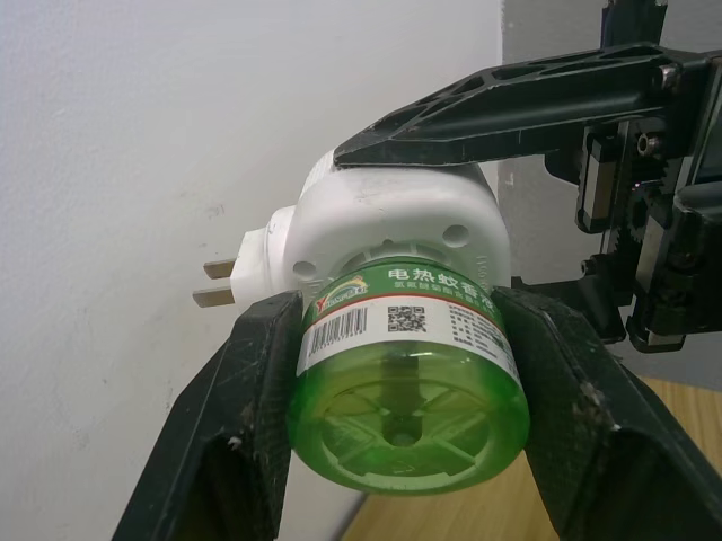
Between pixel (626, 147) and pixel (69, 328), the more distant from the lens is pixel (69, 328).
The z-distance from the camera to pixel (178, 96) is 27.3 centimeters.
In camera coordinates, pixel (450, 336) has a depth of 7.0 centimeters.
Between pixel (350, 339) and pixel (2, 354), the one more in the foreground is pixel (350, 339).
In camera coordinates, pixel (73, 103) has a depth of 22.3 centimeters.
The real-world distance between pixel (450, 336) and pixel (350, 339) is approximately 1.6 centimeters.
